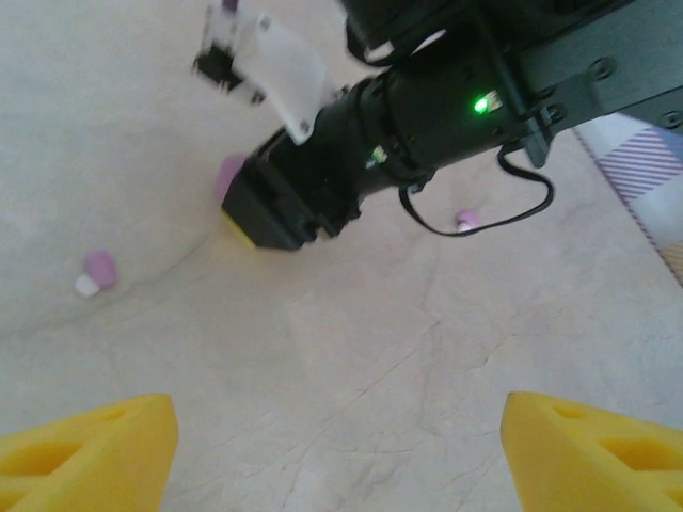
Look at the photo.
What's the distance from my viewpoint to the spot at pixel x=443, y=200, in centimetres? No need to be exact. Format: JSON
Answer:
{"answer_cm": 44}
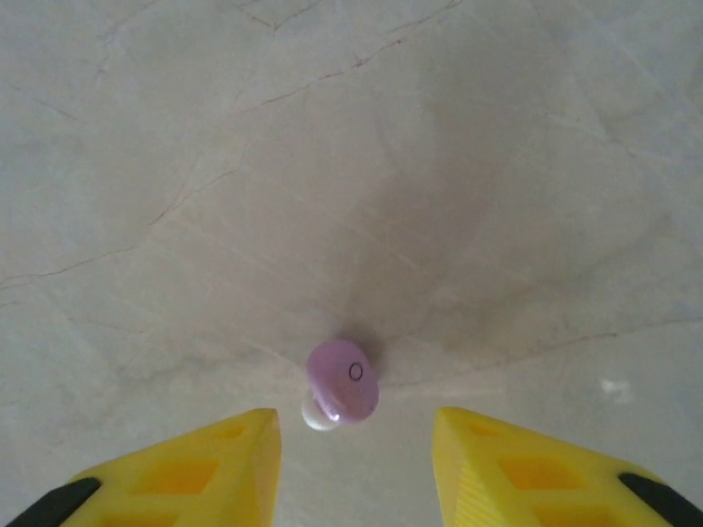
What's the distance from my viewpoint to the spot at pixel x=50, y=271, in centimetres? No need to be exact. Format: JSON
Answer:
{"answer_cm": 13}
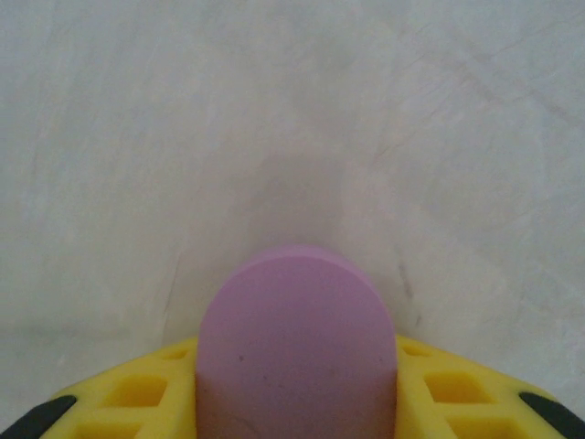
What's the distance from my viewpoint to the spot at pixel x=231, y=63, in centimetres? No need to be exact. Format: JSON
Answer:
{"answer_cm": 9}
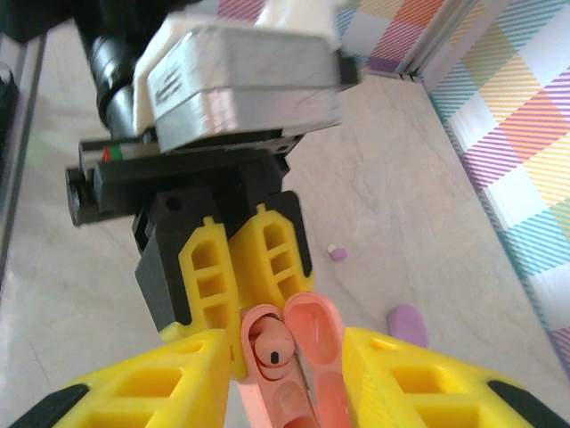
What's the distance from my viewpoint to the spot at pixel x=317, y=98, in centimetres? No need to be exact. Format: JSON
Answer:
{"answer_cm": 9}
